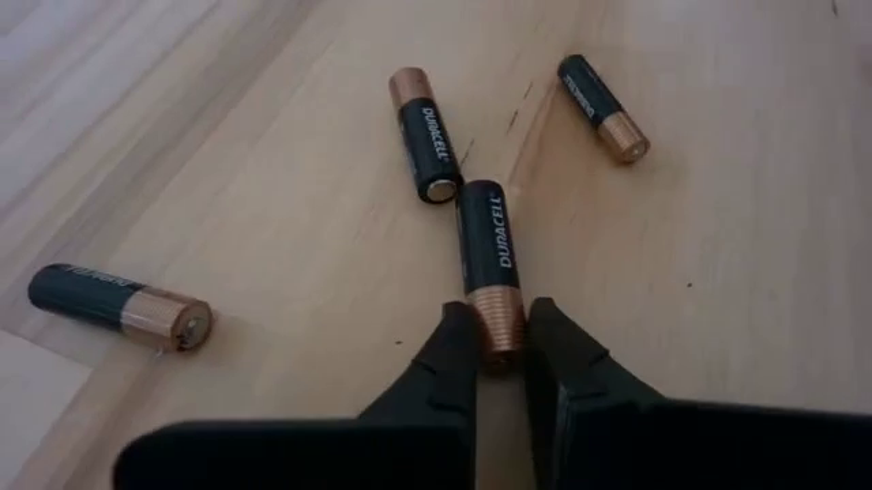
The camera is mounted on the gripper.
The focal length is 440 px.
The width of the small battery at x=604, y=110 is 10 mm.
